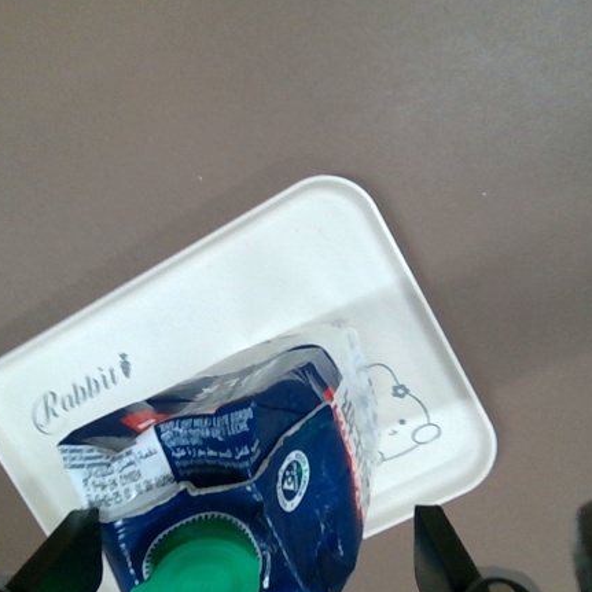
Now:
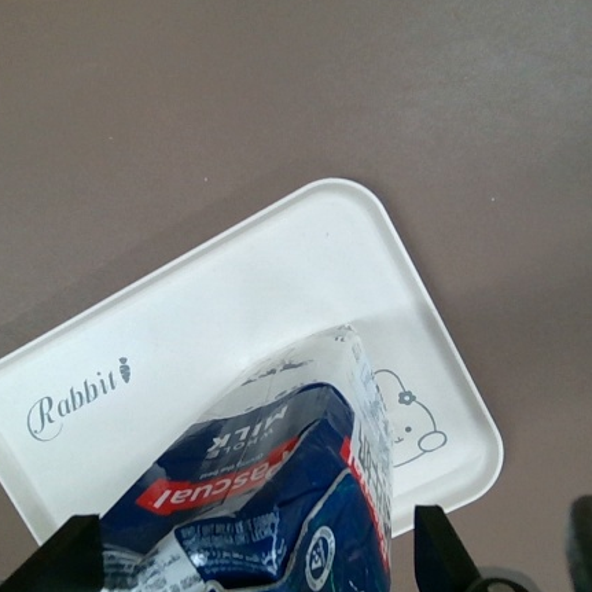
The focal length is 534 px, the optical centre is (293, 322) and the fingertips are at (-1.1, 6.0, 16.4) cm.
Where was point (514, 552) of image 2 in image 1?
[509, 545]
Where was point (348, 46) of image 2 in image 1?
[338, 43]
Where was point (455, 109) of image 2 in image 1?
[445, 104]
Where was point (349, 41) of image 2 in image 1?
[339, 39]
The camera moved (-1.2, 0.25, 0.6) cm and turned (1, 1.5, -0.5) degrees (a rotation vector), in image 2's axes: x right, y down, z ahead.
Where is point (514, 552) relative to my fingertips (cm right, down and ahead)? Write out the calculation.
Match in image 1: (509, 545)
Lens distortion: small
Corrected for the turn = (509, 545) rotated by (-1, -1.5, 0.5) degrees = (492, 556)
Shift in x = 492 - 514 = -22 px
Pixels from centre = 492 - 293 = 199 px
Depth = (focal length * move right - pixels from centre * move ahead) / shift = (534 * (-1.2) - 199 * 0.6) / (-22) = (-640.8 - 119.4) / (-22) = -760.2 / (-22) = 34.6 cm
Right of the camera ≈ 14.5 cm
Down from the camera ≈ 15.1 cm
Offset = (right, down, depth) - fingertips = (14.5, 15.1, 34.6) - (-1.1, 6.0, 16.4) = (15.6, 9.1, 18.2) cm
Between the fingers? no
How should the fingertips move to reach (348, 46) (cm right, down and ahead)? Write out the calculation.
Match in image 1: (338, 43)
Lens distortion: small
Corrected for the turn = (338, 43) rotated by (-1, -1.5, 0.5) degrees = (326, 56)
Shift in x = 326 - 348 = -22 px
Pixels from centre = 326 - 293 = 33 px
Depth = (focal length * move right - pixels from centre * move ahead) / shift = (534 * (-1.2) - 33 * 0.6) / (-22) = (-640.8 - 19.8) / (-22) = -660.6 / (-22) = 30.0 cm
Right of the camera ≈ 3.1 cm
Down from the camera ≈ -15.7 cm
Offset = (right, down, depth) - fingertips = (3.1, -15.7, 30.0) - (-1.1, 6.0, 16.4) = (4.2, -21.7, 13.6) cm
Between the fingers? no
